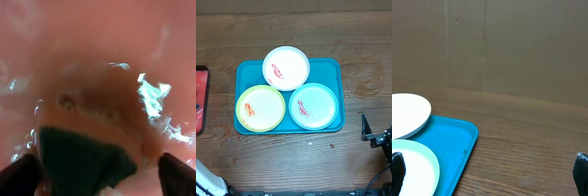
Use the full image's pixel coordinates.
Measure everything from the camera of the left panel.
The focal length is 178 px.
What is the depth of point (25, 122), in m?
0.082
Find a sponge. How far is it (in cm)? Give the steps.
Location: (85, 164)
Edges: (41, 161), (132, 161)
Apparent size = 132 − 41 = 91 px
Actual size ≈ 4.4 cm
Distance from the camera = focal length × actual size / apparent size = 178 × 4.4 / 91 = 8.6 cm
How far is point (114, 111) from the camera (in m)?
0.086
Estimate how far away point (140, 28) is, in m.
0.081
